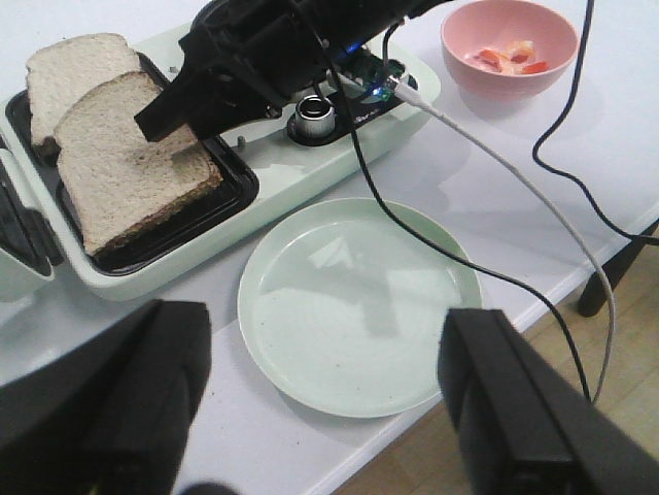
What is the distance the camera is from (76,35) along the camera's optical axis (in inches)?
24.94

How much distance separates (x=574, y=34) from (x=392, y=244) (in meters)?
0.289

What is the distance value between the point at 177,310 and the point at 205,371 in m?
0.016

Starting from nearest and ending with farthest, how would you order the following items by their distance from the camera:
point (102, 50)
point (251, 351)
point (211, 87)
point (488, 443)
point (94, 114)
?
1. point (488, 443)
2. point (211, 87)
3. point (251, 351)
4. point (94, 114)
5. point (102, 50)

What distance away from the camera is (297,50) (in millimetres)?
323

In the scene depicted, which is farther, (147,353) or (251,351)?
(251,351)

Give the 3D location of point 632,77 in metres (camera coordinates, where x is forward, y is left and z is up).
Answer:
(0.554, -0.329, 0.160)

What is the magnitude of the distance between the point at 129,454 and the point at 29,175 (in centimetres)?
40.8

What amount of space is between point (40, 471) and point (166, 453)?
0.021 metres

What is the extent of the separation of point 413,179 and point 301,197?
120mm

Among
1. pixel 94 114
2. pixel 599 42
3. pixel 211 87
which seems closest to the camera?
pixel 211 87

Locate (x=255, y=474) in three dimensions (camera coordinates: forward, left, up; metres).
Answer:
(0.332, 0.049, -0.163)

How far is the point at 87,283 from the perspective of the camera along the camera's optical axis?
1.162 ft

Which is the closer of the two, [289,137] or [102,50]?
[289,137]

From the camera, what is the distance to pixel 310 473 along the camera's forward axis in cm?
33.0

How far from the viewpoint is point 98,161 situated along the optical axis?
0.385 metres

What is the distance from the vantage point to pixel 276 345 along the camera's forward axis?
0.376 meters

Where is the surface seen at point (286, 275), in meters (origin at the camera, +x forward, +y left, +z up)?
(0.412, 0.036, -0.042)

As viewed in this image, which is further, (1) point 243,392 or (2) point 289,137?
(2) point 289,137

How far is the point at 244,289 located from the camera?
392 mm

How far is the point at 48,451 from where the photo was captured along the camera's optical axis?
67 mm

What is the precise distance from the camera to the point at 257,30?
1.048 feet

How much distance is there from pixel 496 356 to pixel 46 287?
41.9cm
